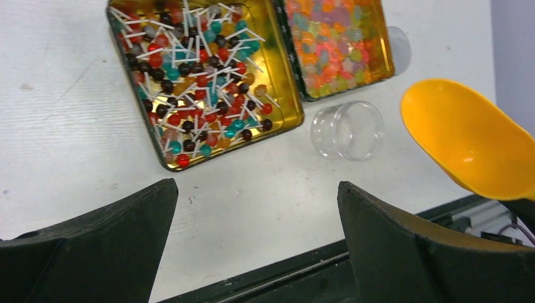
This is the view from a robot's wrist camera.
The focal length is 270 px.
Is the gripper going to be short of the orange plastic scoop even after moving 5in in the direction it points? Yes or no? No
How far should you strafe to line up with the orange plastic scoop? 6.5in to the right, roughly.
